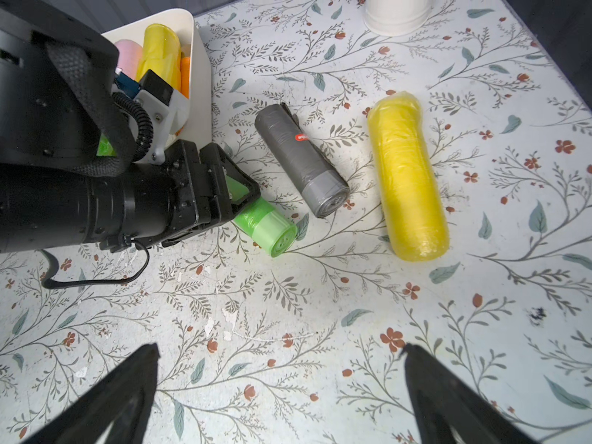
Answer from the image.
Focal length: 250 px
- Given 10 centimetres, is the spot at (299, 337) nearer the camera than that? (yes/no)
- no
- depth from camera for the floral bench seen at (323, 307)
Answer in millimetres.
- 258 millimetres
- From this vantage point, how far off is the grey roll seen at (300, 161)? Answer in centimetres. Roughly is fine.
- 28 centimetres
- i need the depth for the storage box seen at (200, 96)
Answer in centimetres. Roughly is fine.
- 33 centimetres
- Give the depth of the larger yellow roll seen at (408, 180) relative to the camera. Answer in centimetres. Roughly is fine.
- 24 centimetres
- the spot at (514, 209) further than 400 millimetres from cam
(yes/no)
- no
